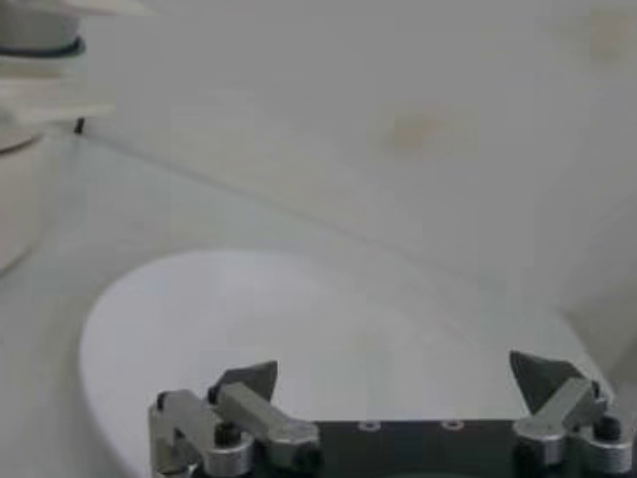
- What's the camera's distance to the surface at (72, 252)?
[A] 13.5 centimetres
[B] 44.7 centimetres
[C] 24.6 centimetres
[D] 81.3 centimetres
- B
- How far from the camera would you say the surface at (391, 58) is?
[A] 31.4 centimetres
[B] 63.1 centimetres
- B
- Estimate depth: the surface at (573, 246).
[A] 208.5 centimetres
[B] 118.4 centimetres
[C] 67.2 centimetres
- C
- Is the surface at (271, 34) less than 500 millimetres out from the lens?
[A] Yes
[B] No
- B
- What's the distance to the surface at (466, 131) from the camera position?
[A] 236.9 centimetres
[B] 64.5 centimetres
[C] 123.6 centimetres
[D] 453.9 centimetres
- B
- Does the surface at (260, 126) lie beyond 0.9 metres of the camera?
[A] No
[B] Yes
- A
